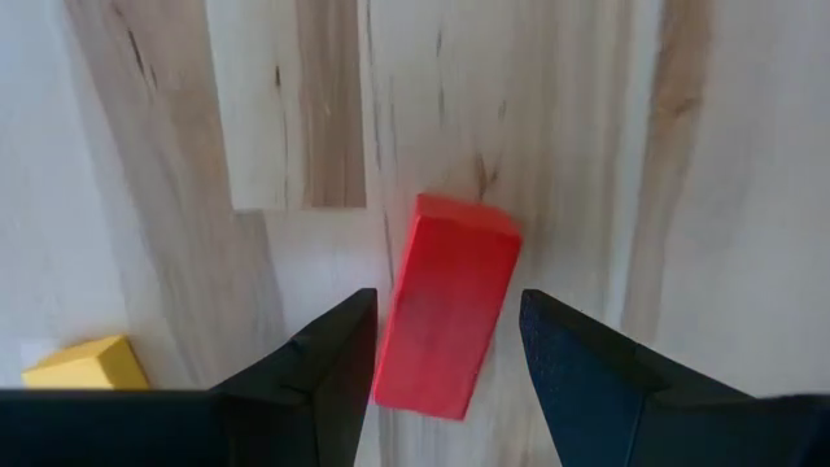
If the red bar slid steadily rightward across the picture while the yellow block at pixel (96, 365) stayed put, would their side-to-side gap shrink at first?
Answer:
no
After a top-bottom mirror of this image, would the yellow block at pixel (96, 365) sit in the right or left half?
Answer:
left
